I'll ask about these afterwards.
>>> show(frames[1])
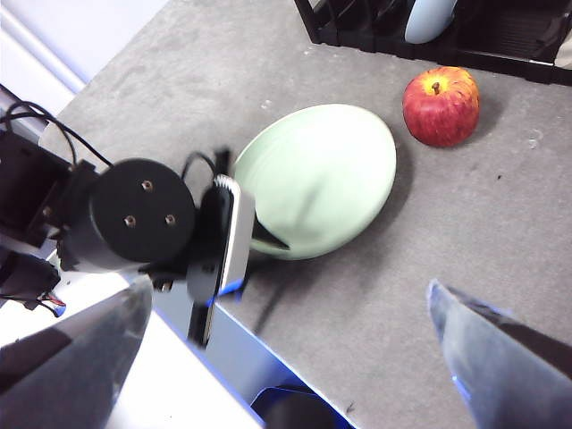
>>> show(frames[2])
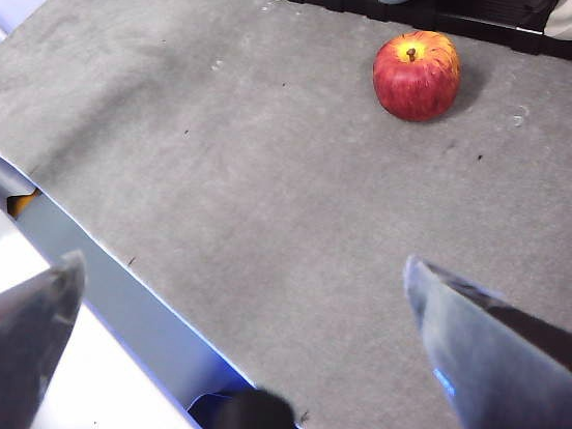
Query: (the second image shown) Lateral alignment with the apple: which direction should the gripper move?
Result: Right
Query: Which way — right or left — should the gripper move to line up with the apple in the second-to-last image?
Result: Right
